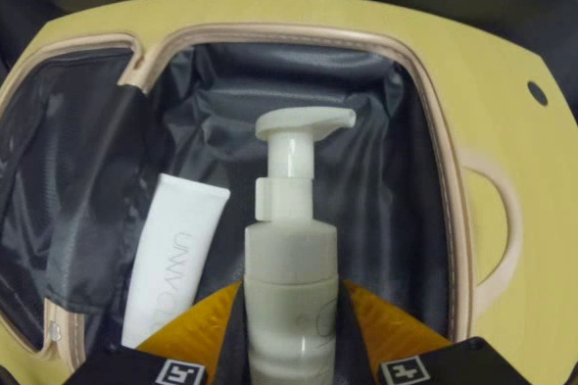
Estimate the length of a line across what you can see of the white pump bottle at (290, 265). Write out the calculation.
Real size ≈ 3.7 cm
Edge pixels: (244, 262), (338, 270)
Apparent size = √((338 - 244)² + (270 - 262)²) = 94 px
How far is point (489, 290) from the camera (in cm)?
22.1
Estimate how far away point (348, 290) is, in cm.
12.7
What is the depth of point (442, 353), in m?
0.071
